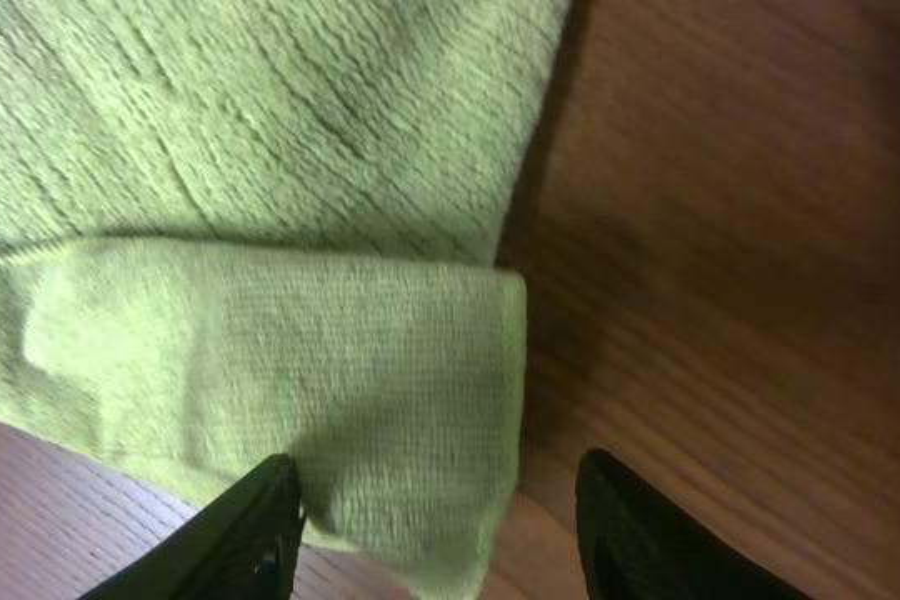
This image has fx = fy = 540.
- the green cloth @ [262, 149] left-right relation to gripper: left
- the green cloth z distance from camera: 6.0 inches
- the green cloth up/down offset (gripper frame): up: 1.8 inches
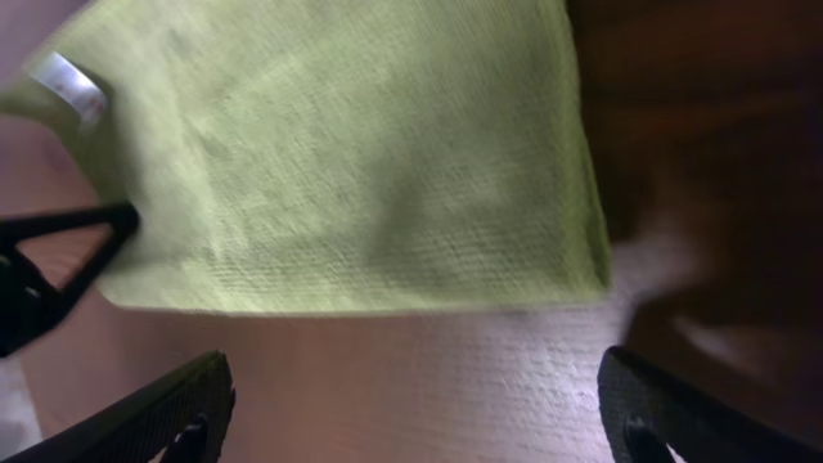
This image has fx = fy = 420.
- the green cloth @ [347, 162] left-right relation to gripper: left
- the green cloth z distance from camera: 5.3 inches
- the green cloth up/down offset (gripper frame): up: 1.4 inches
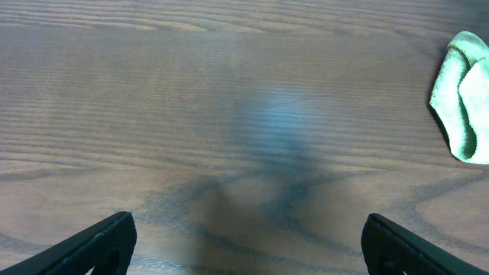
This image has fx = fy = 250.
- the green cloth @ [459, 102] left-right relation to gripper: right
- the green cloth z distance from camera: 10.3 inches
